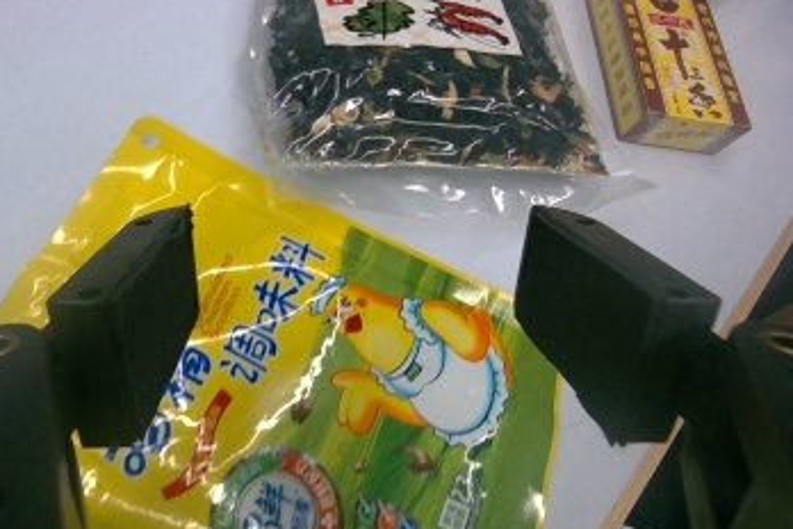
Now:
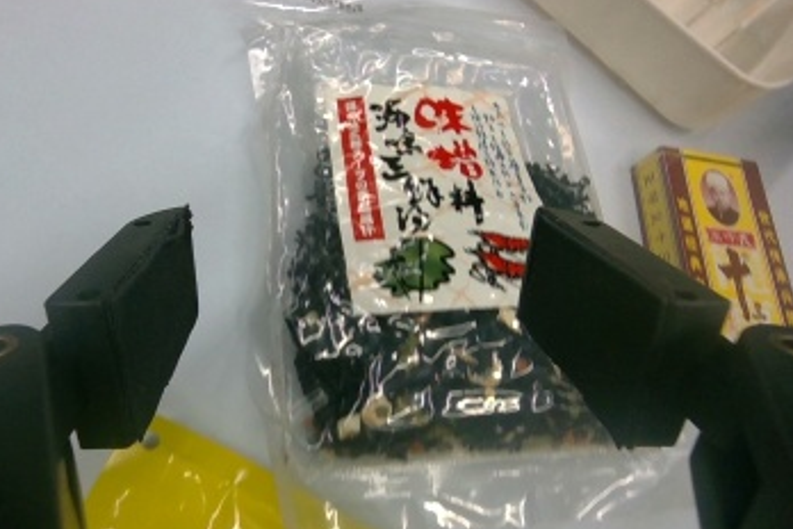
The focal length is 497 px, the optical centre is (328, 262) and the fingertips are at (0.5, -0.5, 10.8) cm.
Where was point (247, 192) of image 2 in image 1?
out of view
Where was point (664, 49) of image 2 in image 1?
out of view
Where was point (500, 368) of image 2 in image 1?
[455, 91]
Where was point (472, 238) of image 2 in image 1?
[431, 4]
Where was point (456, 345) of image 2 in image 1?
[416, 71]
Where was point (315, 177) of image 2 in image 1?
out of view
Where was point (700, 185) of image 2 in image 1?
out of view
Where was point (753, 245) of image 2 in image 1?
[691, 27]
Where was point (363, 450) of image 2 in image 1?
[336, 155]
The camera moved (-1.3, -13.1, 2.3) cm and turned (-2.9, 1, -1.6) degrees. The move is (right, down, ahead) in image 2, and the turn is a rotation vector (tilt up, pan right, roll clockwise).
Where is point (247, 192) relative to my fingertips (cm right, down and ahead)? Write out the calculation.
Same point in image 1: out of view, so can't triangulate
Depth ≈ 23.6 cm
Right of the camera = (x - centre x) × depth / focal length = (247 - 328) × 23.6 / 497 = -3.8 cm
Down from the camera = (y - centre y) × depth / focal length = (192 - 262) × 23.6 / 497 = -3.3 cm
Offset = (right, down, depth) - fingertips = (-3.8, -3.3, 23.6) - (0.5, -0.5, 10.8) = (-4.3, -2.8, 12.8) cm
Between the fingers? no
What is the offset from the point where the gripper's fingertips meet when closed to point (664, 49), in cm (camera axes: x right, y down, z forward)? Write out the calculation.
Same point in image 1: out of view, so can't triangulate
Depth ≈ 26.8 cm
Right of the camera ≈ 18.4 cm
Down from the camera ≈ -11.7 cm
Offset = (right, down, depth) - fingertips = (18.4, -11.7, 26.8) - (0.5, -0.5, 10.8) = (17.9, -11.2, 16.0) cm
Between the fingers? no
